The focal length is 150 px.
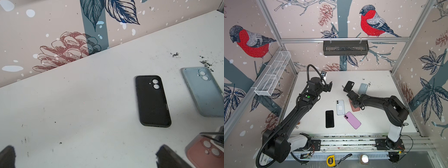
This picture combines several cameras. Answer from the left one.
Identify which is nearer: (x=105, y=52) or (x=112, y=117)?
(x=112, y=117)

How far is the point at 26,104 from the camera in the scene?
42.9 centimetres

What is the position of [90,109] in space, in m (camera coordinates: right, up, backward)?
(-0.066, -0.067, -0.426)

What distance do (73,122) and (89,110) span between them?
2.04 inches

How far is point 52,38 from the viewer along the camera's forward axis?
453 millimetres

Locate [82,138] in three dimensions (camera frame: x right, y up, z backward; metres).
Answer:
(-0.078, -0.129, -0.380)

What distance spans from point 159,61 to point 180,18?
27.5 centimetres

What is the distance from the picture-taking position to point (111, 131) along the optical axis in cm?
39.2

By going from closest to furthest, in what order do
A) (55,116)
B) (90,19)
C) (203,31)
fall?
(55,116), (90,19), (203,31)

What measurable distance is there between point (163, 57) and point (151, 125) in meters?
0.246

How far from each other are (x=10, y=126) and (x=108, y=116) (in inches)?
11.23

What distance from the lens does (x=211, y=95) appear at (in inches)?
18.10

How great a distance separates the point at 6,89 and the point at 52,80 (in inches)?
6.48

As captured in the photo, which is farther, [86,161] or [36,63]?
[36,63]

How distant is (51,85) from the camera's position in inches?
18.55

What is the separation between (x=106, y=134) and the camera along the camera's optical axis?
38.7cm

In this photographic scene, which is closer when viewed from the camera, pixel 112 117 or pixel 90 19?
pixel 112 117

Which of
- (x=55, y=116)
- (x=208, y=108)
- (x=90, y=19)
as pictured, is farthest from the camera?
(x=90, y=19)

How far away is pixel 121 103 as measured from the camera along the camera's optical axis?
44.0 cm

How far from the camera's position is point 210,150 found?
38.0cm

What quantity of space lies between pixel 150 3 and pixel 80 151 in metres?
0.521

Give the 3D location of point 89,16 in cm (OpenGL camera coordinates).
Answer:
(-7.7, 21.3, -46.8)

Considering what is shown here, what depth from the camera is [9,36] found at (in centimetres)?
38.2
